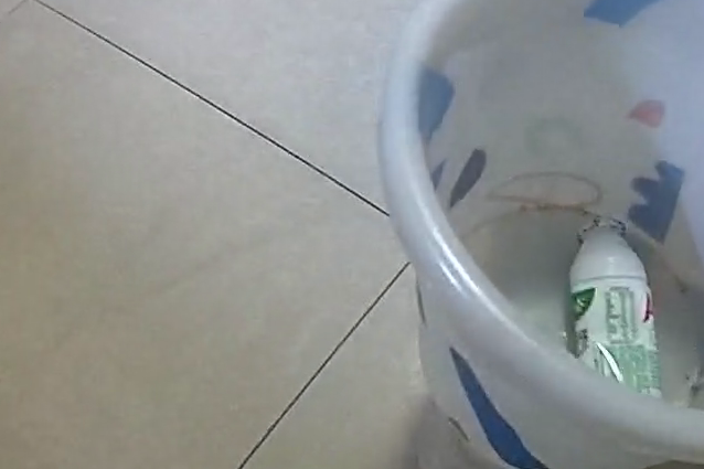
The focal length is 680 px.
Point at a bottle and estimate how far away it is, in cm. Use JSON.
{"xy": [610, 285], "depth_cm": 32.9}
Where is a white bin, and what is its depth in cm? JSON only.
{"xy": [579, 75], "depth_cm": 27.2}
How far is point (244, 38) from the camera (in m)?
0.588
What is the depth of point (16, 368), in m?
0.472
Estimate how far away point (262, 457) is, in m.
0.452
